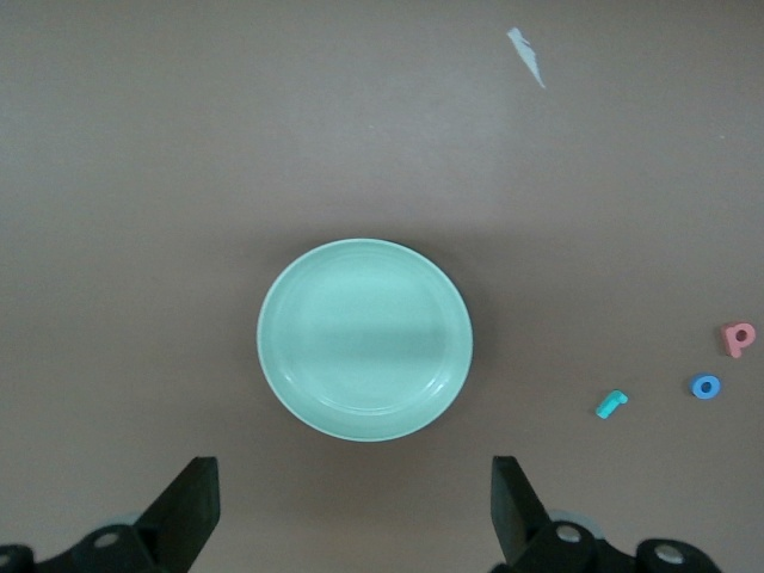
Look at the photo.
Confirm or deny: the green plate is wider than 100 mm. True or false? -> True
